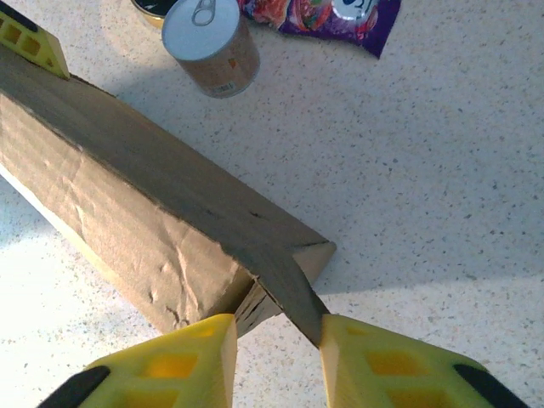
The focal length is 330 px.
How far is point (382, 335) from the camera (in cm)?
7.5
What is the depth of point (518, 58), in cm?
28.0
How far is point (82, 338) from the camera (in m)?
0.314
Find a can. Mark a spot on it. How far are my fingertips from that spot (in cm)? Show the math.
Where the fingertips would meet: pixel (278, 331), depth: about 9.3 cm
Can: pixel (208, 47), depth: about 28.4 cm
Ahead = object depth - fingertip depth = 28.4 - 9.3 = 19.1 cm
Right of the fingertips: about -5.7 cm
Down from the fingertips: about -17.2 cm
Straight-line distance = sqrt(ahead^2 + right^2 + down^2) = sqrt(19.1^2 + (-5.7)^2 + (-17.2)^2) = 26.3 cm
